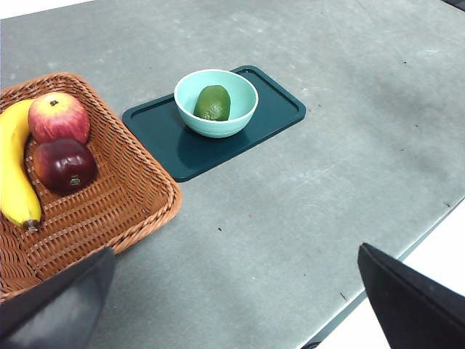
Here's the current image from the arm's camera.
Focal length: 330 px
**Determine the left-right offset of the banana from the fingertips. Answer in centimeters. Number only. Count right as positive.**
-24.9

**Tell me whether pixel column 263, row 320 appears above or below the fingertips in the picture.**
below

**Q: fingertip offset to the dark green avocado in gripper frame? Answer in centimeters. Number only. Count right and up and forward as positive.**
(-3.8, +0.3, +37.6)

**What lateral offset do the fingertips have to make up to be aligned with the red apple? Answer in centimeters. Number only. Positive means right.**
-21.4

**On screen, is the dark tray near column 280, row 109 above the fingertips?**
yes

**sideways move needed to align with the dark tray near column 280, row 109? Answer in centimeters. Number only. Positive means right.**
+6.8

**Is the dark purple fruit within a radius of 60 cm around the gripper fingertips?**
yes

